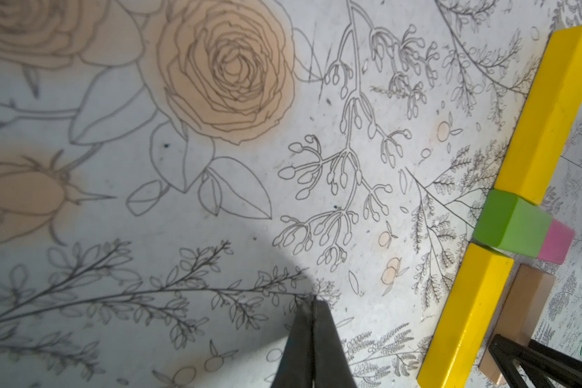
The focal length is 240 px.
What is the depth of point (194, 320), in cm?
7.6
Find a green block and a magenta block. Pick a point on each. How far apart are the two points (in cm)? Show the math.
Green block: pixel (509, 226), depth: about 13.2 cm
Magenta block: pixel (557, 245), depth: about 17.8 cm
Difference across the image: about 7.8 cm
Depth difference = 17.8 - 13.2 = 4.6 cm
Total distance = sqrt(difference across the image^2 + depth difference^2) = sqrt(7.8^2 + 4.6^2) = 9.1 cm
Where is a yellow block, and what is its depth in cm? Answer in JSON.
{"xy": [550, 111], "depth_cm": 13.0}
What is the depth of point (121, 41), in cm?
5.4
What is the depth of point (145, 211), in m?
0.063
